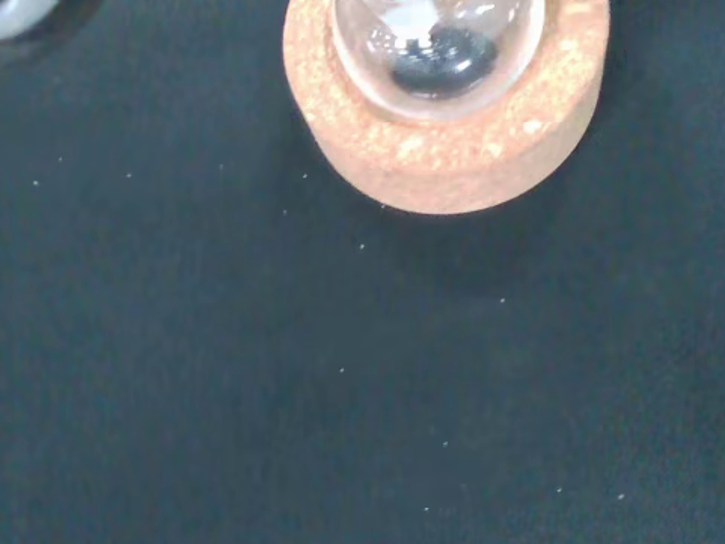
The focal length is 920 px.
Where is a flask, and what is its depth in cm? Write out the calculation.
Location: (437, 12)
Edge pixels: (333, 25), (543, 25)
Span in pixels = 543 - 333 = 210 px
Actual span ≈ 4.8 cm
Depth = focal length × actual span / span in pixels = 920 × 4.8 / 210 = 21.0 cm
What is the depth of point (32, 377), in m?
0.251
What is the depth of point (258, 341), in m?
0.240
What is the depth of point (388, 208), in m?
0.242
